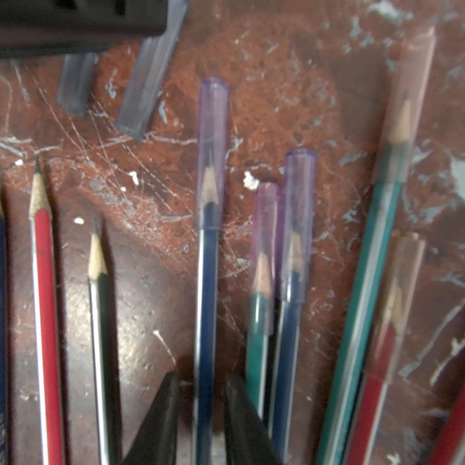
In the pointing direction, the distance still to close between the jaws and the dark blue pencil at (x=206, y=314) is 0.9 cm.
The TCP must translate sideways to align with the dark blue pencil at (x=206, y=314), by 0.2 cm right.
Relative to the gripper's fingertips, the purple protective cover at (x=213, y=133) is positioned 0.4 cm right, 7.7 cm up and 3.2 cm forward.
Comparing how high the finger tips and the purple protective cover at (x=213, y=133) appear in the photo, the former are lower.
